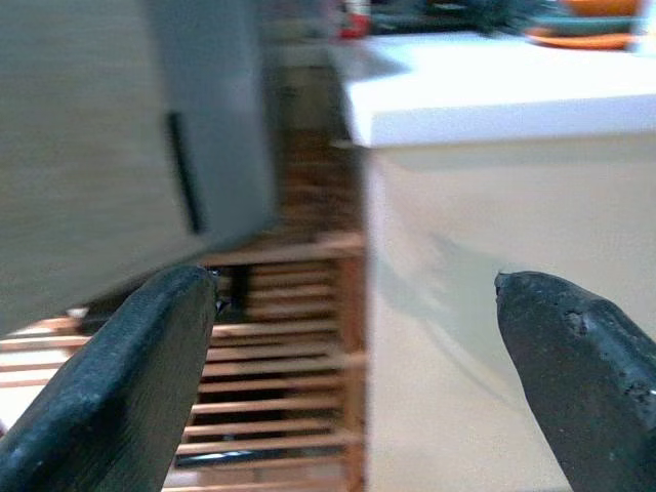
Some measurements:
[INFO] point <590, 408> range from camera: 6.9 cm
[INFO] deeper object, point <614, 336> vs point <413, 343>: point <413, 343>
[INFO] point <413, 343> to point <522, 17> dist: 72.6 cm
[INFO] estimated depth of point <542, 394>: 8.3 cm
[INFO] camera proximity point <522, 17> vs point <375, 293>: point <375, 293>
